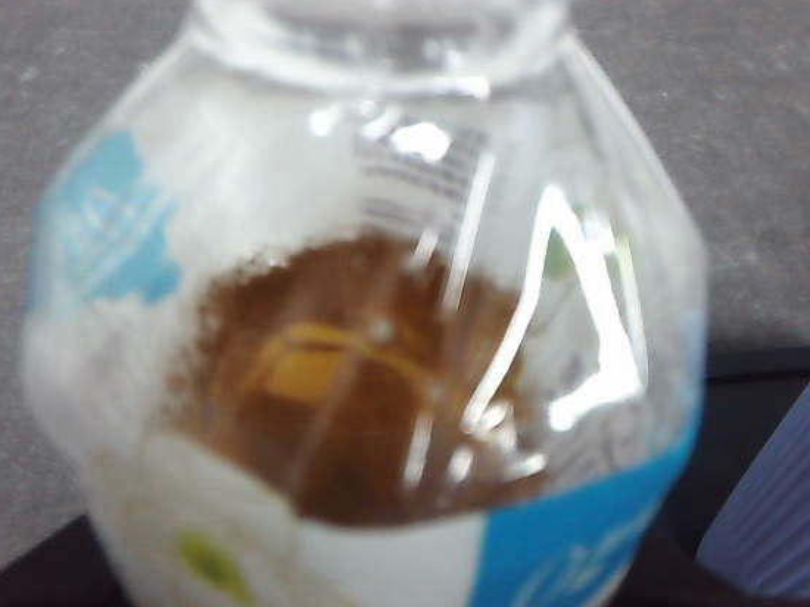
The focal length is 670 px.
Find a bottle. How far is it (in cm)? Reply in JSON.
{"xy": [365, 321], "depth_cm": 27.7}
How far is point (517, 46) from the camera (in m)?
0.441
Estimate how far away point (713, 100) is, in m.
0.400
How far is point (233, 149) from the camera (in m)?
0.357
